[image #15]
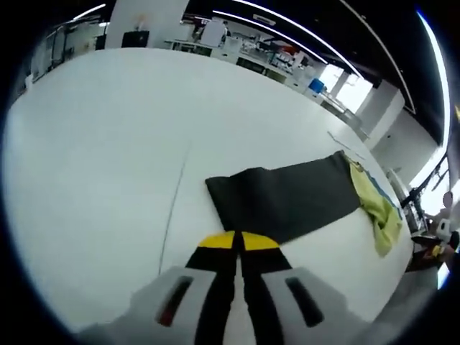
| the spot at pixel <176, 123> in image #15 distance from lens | 21.4 centimeters |
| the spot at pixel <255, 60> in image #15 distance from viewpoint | 195.9 centimeters |
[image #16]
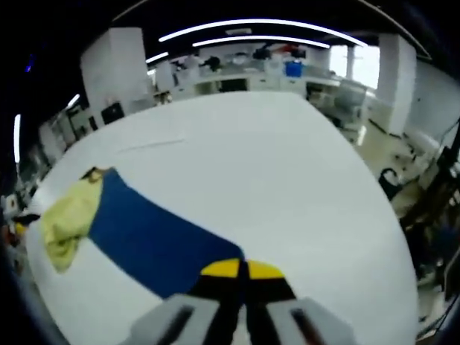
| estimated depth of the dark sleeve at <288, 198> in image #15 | 18.6 centimeters |
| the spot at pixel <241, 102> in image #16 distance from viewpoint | 65.9 centimeters |
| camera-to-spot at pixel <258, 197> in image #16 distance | 22.6 centimeters |
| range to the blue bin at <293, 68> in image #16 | 183.2 centimeters |
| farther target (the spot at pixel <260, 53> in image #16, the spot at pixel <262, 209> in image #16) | the spot at pixel <260, 53> in image #16 |
